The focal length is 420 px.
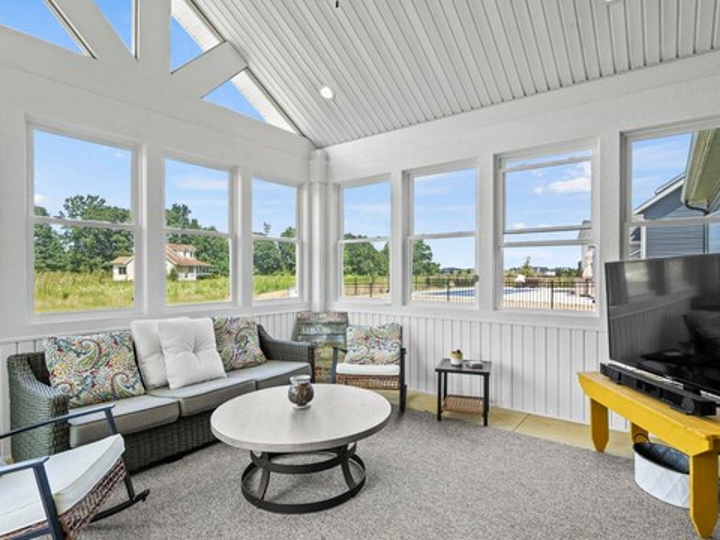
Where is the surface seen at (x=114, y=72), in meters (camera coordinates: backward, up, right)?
(-3.50, 1.65, -2.05)

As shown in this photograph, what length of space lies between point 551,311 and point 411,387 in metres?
1.75

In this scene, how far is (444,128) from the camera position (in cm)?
442

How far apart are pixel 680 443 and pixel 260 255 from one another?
13.4ft

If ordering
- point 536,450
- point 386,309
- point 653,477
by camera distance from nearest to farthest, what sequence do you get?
1. point 653,477
2. point 536,450
3. point 386,309

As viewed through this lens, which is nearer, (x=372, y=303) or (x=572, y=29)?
(x=572, y=29)

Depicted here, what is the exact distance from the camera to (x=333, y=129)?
5.06 meters

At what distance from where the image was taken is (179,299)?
4.08 meters

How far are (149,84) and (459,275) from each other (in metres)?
3.51

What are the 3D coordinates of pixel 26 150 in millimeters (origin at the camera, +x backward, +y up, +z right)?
(-3110, 885, -2478)

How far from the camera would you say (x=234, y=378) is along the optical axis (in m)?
3.46

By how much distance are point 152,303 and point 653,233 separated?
4.36 meters

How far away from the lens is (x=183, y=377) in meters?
3.25

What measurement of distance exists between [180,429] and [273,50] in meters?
3.66

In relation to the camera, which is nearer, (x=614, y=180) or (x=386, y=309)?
(x=614, y=180)

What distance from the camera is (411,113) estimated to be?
4508mm

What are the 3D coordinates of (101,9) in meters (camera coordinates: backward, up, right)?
(-3.42, 2.13, -2.12)

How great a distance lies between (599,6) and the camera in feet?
9.91

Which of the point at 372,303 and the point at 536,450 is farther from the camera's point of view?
the point at 372,303

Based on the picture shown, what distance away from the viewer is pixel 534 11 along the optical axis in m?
3.18

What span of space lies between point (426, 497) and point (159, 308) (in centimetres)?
282

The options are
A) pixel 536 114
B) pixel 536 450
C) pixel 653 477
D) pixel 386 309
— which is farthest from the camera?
pixel 386 309

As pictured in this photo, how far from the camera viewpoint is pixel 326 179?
539 centimetres
